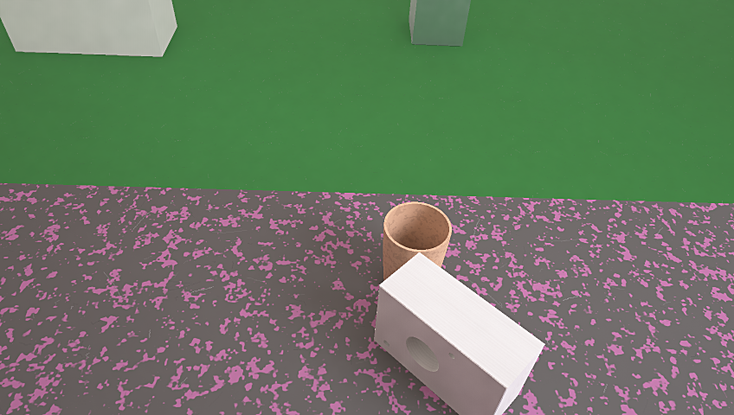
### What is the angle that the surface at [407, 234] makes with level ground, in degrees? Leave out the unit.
86

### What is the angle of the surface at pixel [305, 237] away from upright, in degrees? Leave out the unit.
90

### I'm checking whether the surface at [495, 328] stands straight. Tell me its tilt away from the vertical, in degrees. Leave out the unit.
90

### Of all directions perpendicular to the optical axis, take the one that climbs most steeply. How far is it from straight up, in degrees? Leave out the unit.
45

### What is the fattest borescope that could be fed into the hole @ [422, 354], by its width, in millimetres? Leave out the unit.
27

